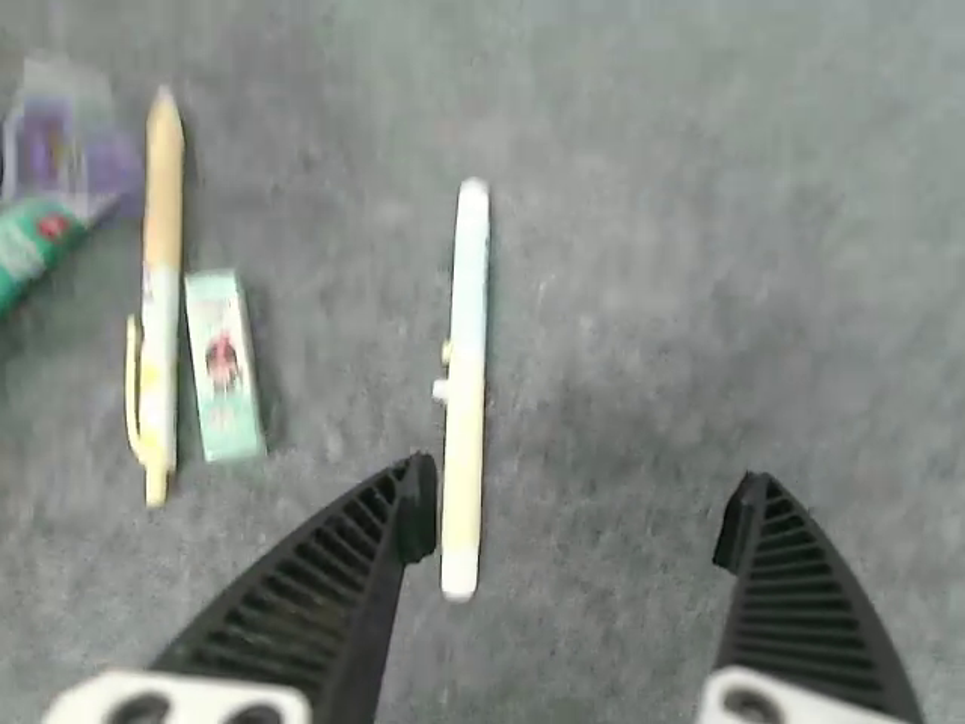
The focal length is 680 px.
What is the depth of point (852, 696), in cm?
7.5
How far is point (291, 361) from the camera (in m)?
0.235
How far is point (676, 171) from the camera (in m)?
0.278
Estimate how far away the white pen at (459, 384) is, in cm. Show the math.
Physical size ≈ 15.3 cm
Edges: (453, 601), (465, 180)
Size in pixels = √((465 - 453)² + (601 - 180)²) = 421 px
Distance = focal length · physical size / size in pixels = 680 · 15.3 / 421 = 24.7 cm
